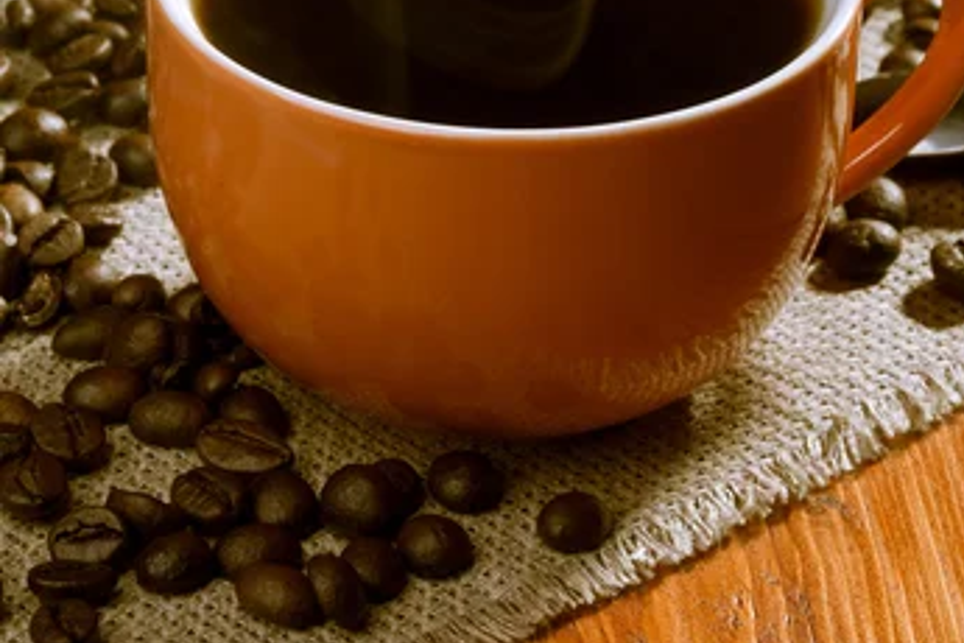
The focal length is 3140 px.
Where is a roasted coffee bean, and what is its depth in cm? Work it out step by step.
Position in the image: (370, 496)
Edges: (322, 510), (420, 485)
Apparent size = sqrt((420 - 322)**2 + (510 - 485)**2) = 101 px
Physical size ~ 1.2 cm
Depth = focal length * physical size / apparent size = 3140 * 1.2 / 101 = 37.3 cm
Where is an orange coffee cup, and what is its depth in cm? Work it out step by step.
Position in the image: (523, 208)
Edges: (171, 208), (948, 107)
Apparent size = sqrt((948 - 171)**2 + (208 - 107)**2) = 784 px
Physical size ~ 9.2 cm
Depth = focal length * physical size / apparent size = 3140 * 9.2 / 784 = 36.8 cm
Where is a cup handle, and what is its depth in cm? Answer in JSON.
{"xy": [931, 68], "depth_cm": 40.5}
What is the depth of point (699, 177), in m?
0.361
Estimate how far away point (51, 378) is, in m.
0.415
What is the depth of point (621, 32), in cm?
39.5
